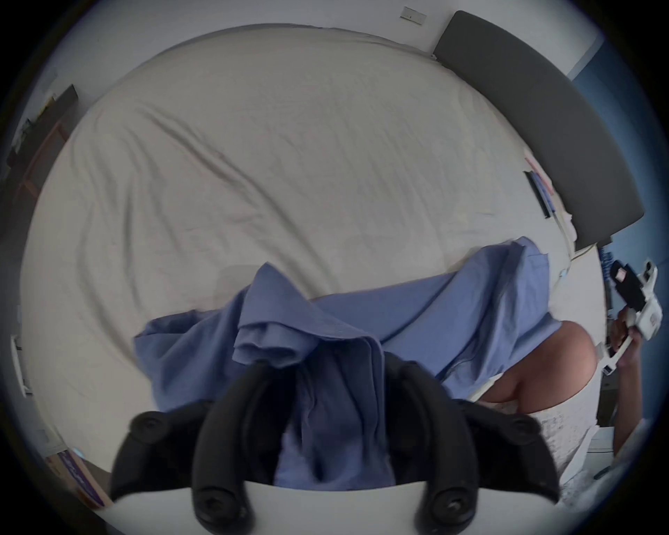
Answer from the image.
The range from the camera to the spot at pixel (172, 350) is 106 millimeters.
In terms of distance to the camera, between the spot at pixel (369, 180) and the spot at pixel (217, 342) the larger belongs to the spot at pixel (369, 180).
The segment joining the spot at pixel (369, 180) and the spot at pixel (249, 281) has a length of 151 millimeters.
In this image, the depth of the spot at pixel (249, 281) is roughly 139 millimeters.
